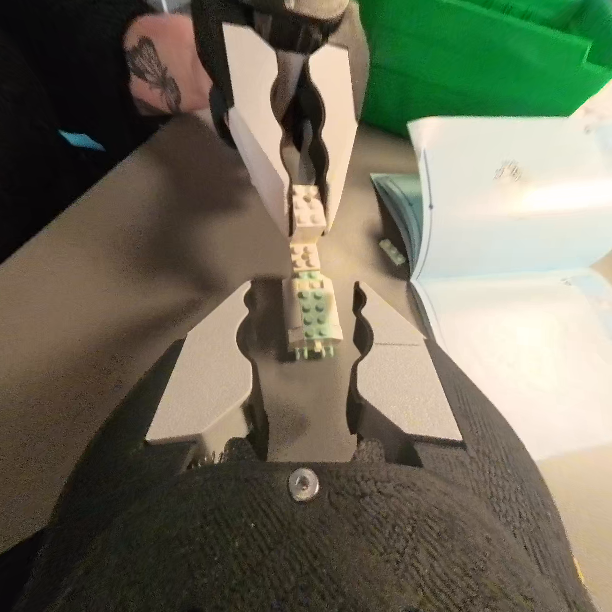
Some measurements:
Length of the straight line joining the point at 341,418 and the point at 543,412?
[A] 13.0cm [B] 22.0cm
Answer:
[A] 13.0cm
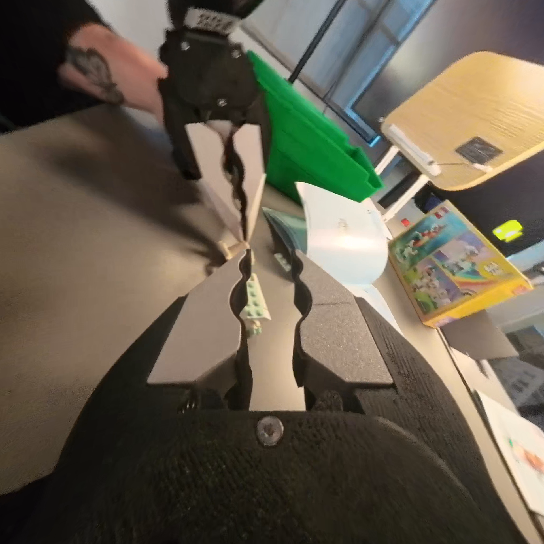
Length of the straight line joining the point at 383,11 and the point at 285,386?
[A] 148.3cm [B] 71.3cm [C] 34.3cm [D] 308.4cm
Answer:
[D] 308.4cm
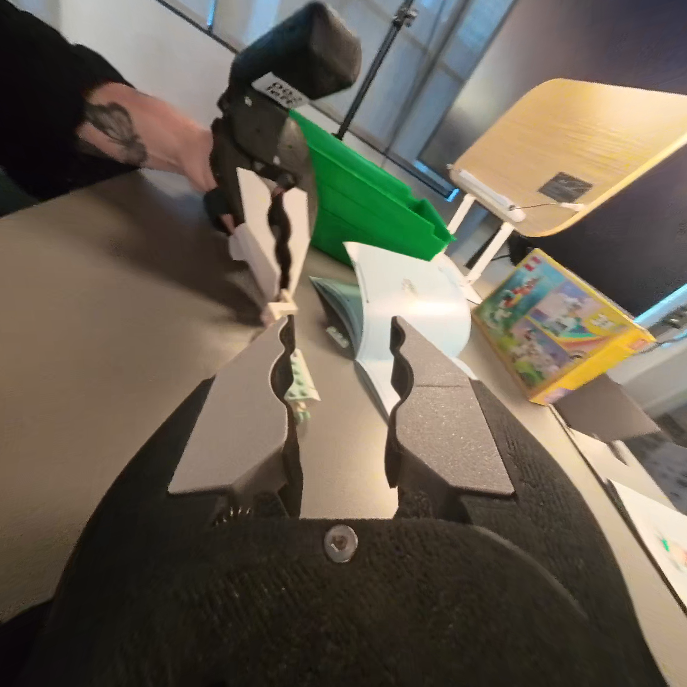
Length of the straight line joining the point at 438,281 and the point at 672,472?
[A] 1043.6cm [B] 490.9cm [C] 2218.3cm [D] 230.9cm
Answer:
[D] 230.9cm
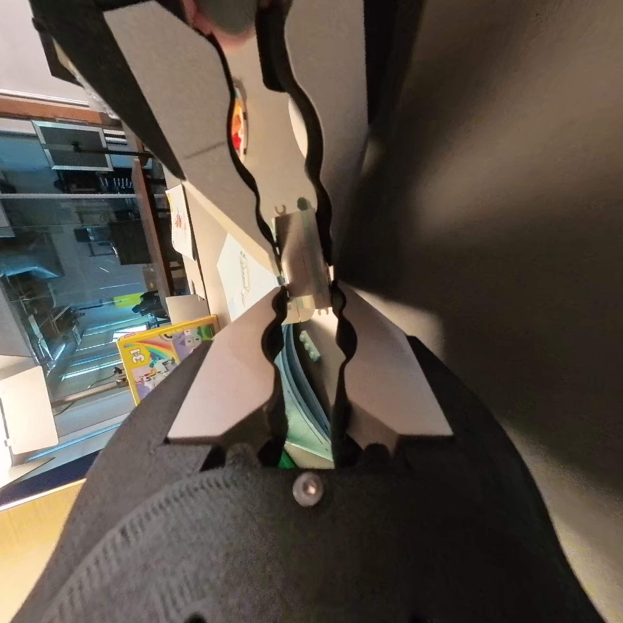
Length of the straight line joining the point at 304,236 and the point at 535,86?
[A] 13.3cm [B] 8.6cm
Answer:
[B] 8.6cm
